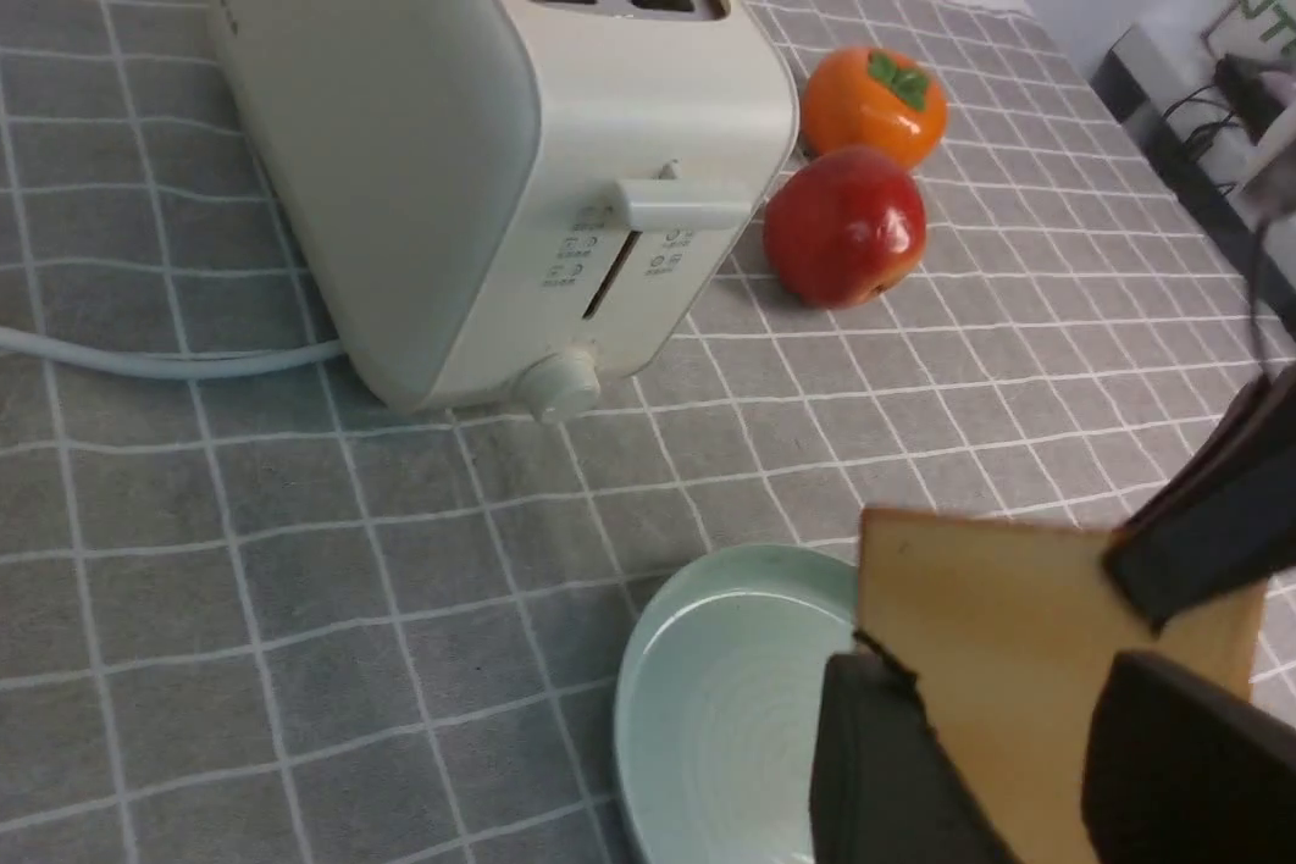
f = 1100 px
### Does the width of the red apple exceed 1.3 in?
Yep.

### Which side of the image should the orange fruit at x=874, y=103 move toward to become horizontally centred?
Left.

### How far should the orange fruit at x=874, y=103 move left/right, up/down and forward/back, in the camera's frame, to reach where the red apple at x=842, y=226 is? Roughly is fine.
Left by 1 in / down by 3 in / back by 3 in.

